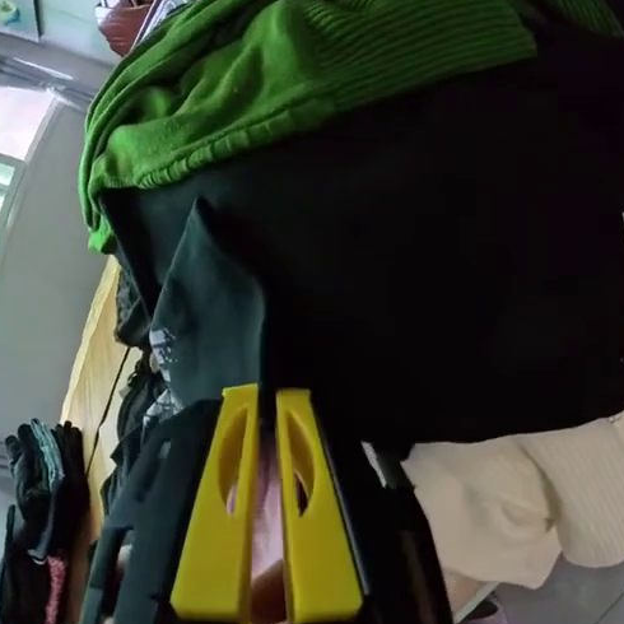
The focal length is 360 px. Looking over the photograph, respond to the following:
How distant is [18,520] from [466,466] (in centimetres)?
129.1

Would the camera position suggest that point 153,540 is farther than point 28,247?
No

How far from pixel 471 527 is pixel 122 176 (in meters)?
0.413

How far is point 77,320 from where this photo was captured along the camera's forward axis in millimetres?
2236

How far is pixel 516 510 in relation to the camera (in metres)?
0.206

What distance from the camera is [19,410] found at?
6.860ft

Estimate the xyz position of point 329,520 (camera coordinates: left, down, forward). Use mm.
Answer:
(-4, 43, 67)

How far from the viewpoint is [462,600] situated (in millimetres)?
260

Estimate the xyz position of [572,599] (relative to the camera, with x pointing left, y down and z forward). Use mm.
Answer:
(-561, 521, 456)

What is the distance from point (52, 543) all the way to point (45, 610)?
1.365 feet

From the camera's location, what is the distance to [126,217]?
0.323 meters

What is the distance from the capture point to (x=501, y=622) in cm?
51.2

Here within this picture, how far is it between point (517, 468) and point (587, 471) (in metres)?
0.046

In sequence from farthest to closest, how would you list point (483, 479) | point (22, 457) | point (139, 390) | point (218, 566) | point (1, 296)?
point (1, 296)
point (22, 457)
point (139, 390)
point (483, 479)
point (218, 566)

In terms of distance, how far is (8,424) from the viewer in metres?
2.050

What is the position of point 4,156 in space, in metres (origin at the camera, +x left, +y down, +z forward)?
(1.941, -1.198, 1.782)

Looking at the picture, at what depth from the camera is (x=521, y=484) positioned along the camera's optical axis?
0.637 ft

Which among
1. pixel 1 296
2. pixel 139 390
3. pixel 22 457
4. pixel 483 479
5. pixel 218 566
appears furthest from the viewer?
pixel 1 296

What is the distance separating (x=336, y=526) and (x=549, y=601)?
0.830 metres

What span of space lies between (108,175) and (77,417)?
1.332 m

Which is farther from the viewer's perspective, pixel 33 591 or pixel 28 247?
pixel 28 247

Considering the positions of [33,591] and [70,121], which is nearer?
[33,591]

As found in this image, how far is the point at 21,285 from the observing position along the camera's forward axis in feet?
6.466
